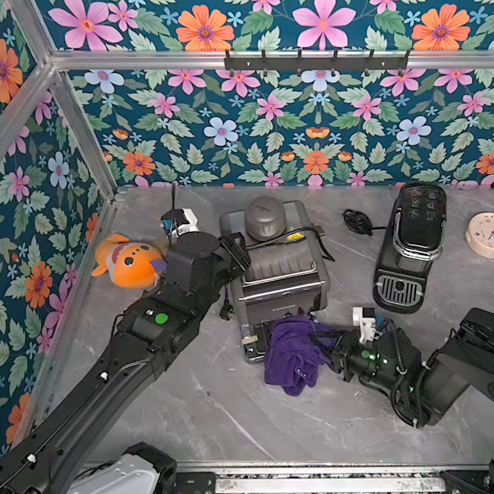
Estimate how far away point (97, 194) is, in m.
1.231
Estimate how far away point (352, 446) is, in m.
0.806
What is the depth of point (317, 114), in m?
1.084
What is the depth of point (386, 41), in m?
0.937
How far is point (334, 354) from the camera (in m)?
0.794
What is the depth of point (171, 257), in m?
0.551
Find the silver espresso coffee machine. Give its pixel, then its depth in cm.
(287, 276), 70.1 cm
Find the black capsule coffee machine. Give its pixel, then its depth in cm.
(413, 245), 82.2 cm
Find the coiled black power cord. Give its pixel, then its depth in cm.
(357, 221), 108.8 cm
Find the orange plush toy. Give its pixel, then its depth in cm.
(127, 264), 95.4 cm
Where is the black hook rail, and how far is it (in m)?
(263, 63), 0.939 m
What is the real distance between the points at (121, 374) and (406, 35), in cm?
85.0
